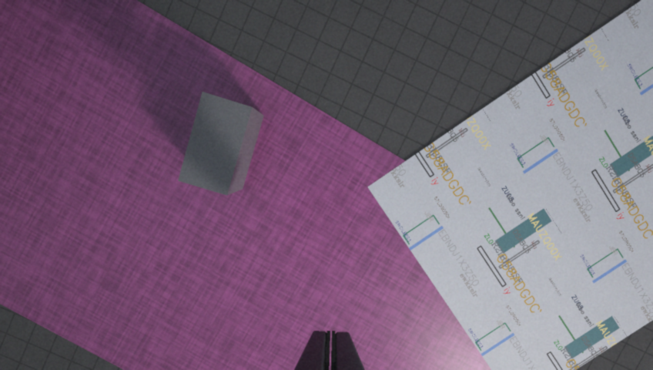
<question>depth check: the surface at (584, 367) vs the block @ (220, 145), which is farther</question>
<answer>the surface at (584, 367)</answer>
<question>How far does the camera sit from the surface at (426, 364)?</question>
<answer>roughly 27.0cm</answer>
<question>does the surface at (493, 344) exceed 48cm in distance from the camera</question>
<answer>no</answer>
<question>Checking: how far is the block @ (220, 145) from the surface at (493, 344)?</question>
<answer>roughly 24.8cm</answer>
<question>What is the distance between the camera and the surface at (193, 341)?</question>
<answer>roughly 26.5cm</answer>
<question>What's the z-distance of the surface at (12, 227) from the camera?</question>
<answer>roughly 25.6cm</answer>
